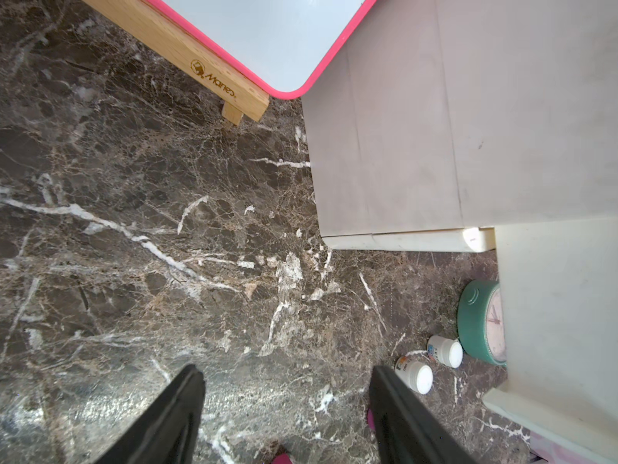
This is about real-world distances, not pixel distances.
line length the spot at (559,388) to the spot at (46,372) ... 13.0in
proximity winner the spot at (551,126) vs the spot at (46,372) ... the spot at (551,126)
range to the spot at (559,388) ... 6.5in
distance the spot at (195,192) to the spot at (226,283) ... 3.3in
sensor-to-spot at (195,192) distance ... 9.0in
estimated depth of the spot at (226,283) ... 9.4in
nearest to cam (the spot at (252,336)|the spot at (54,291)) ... the spot at (54,291)
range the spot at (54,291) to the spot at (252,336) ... 6.3in
